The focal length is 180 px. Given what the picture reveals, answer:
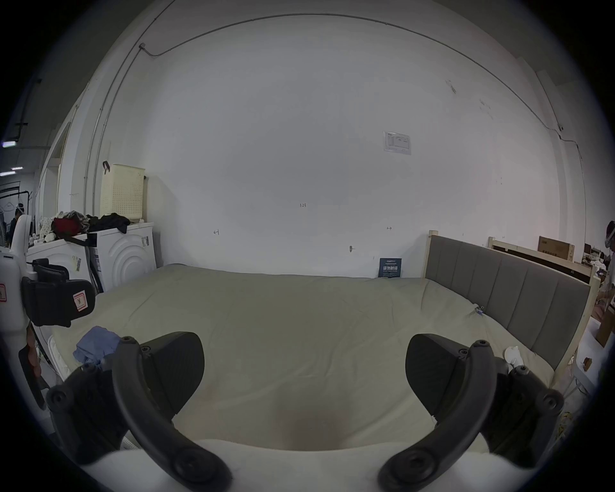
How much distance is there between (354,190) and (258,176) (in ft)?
2.164

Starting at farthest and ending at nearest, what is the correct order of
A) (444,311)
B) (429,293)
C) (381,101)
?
(381,101) → (429,293) → (444,311)

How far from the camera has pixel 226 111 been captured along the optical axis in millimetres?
1065

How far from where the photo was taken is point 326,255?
123.2cm

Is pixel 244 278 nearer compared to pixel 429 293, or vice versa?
pixel 429 293

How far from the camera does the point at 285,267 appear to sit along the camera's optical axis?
1255mm

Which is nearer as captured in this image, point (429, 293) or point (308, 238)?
point (429, 293)

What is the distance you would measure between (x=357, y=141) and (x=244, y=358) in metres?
1.331

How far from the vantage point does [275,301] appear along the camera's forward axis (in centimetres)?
79.0

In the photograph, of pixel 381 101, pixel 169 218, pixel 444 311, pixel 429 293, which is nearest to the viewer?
pixel 444 311

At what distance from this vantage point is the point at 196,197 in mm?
1191

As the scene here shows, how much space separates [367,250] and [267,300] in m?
0.766

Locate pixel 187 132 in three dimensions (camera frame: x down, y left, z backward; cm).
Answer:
(-94.7, 99.4, -109.6)

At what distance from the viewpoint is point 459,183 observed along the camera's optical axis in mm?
1090

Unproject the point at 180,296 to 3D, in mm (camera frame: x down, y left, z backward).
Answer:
(243, 616, -720)

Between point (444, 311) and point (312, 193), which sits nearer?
point (444, 311)

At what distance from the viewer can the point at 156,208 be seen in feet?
3.986

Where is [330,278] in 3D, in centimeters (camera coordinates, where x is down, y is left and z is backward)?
(20.3, -14.5, -112.1)

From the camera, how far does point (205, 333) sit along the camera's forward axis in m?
0.506

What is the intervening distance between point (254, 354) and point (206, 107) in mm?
1714

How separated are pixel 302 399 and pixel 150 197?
6.021 ft

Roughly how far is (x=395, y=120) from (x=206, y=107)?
4.912ft
